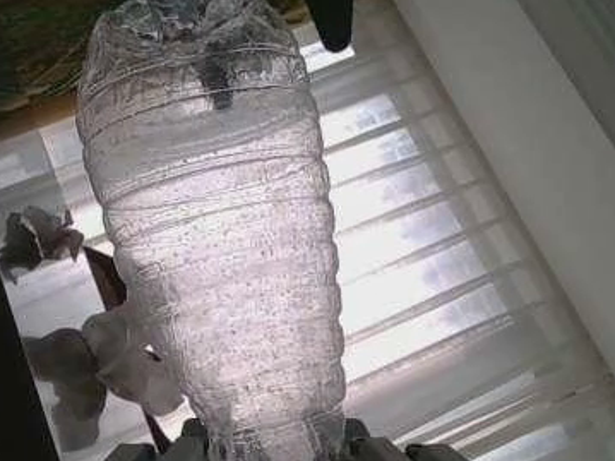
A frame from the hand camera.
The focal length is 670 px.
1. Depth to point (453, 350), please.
213.4 cm
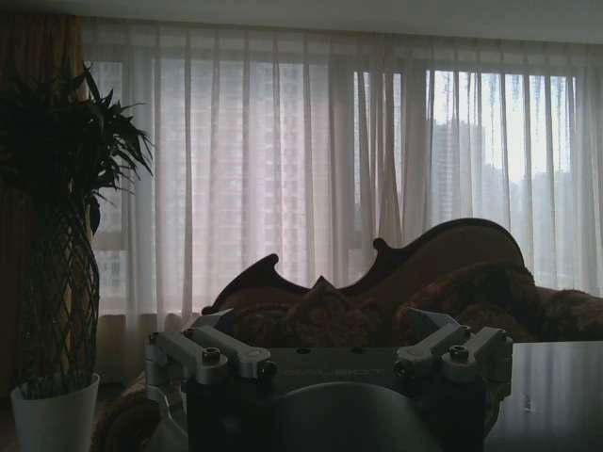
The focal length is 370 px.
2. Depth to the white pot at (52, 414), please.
146.5 cm
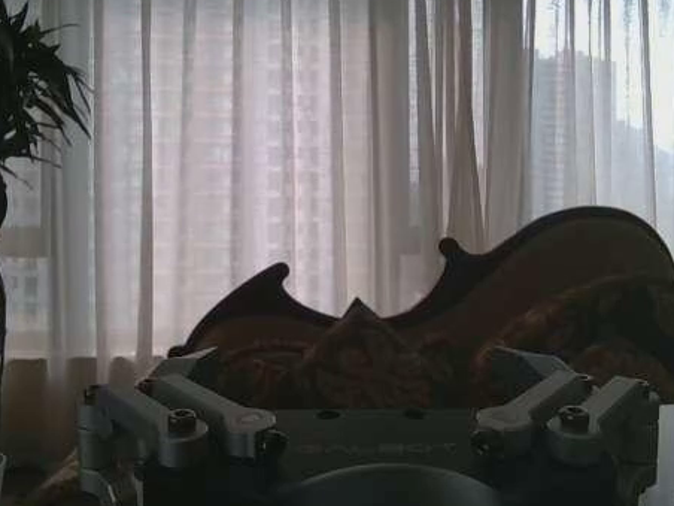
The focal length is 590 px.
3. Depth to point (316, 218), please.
241.7 cm
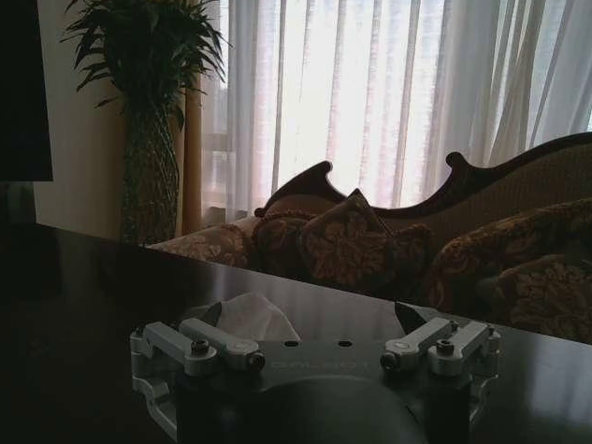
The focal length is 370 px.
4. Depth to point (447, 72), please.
191.6 cm
